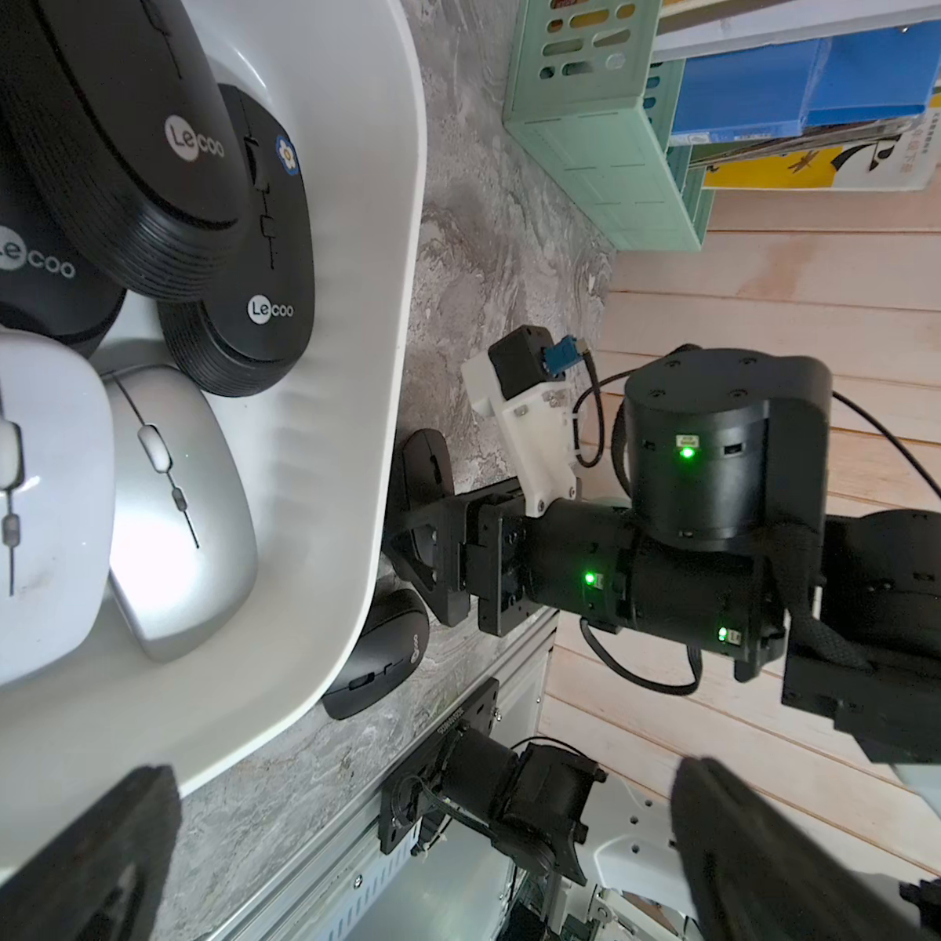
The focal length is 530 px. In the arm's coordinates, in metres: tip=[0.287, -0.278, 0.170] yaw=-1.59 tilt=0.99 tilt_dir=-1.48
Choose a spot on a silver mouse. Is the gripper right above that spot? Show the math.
Silver mouse: at (183, 557)
Going straight down, the gripper lands at: (96, 582)
Gap right in the image ≈ 0.035 m
Gap up in the image ≈ -0.013 m (measured parallel to the ground, though from here the point appears above the landing spot)
Image right, in the arm's axes = (cos(yaw), sin(yaw)) = (cos(-1.59), sin(-1.59)) = (-0.019, -1.000)
Image up, in the arm's axes = (-sin(yaw), cos(yaw)) = (1.000, -0.019)
Move = gap right × image right + gap up × image up = 0.035 × (-0.019, -1.000) + (-0.013) × (1.000, -0.019) = (-0.014, -0.035) m
Target = tip + move = (0.287, -0.278) + (-0.014, -0.035) = (0.273, -0.313) m
Distance to move = √((-0.014)² + (-0.035)²) = 0.038 m
Lined up (within 0.02 m)? 0.038 ≥ 0.02, so no
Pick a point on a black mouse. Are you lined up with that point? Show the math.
Black mouse: at (100, 73)
Going straight down, the gripper lands at: (96, 582)
Gap right in the image ≈ 0.022 m
Gap up in the image ≈ 0.118 m
Image right, in the arm's axes = (cos(yaw), sin(yaw)) = (cos(-1.59), sin(-1.59)) = (-0.019, -1.000)
Image up, in the arm's axes = (-sin(yaw), cos(yaw)) = (1.000, -0.019)
Move = gap right × image right + gap up × image up = 0.022 × (-0.019, -1.000) + 0.118 × (1.000, -0.019) = (0.118, -0.024) m
Target = tip + move = (0.287, -0.278) + (0.118, -0.024) = (0.405, -0.302) m
Distance to move = √(0.118² + (-0.024)²) = 0.120 m
Lined up (within 0.02 m)? 0.120 ≥ 0.02, so no
